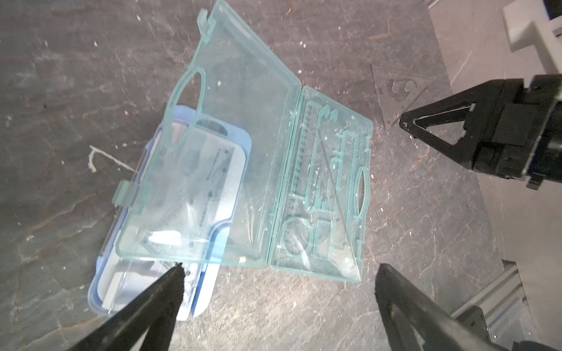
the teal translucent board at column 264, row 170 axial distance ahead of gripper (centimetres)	17.7
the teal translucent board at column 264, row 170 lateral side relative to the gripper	left
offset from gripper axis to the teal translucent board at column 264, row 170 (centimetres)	left by 2.2 and down by 3.6
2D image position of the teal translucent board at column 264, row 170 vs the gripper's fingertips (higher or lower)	higher
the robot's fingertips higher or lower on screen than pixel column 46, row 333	higher
